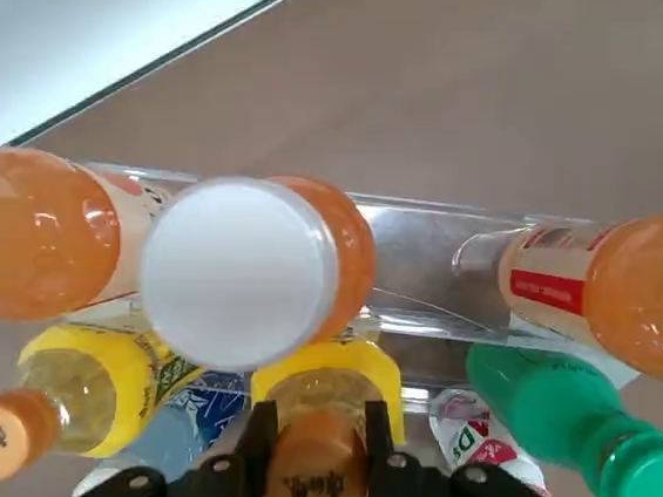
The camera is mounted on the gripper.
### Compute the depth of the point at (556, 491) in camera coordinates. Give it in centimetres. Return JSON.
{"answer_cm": 46.6}

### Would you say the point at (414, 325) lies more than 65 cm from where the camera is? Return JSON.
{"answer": false}

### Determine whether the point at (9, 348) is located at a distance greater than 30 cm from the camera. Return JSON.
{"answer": true}

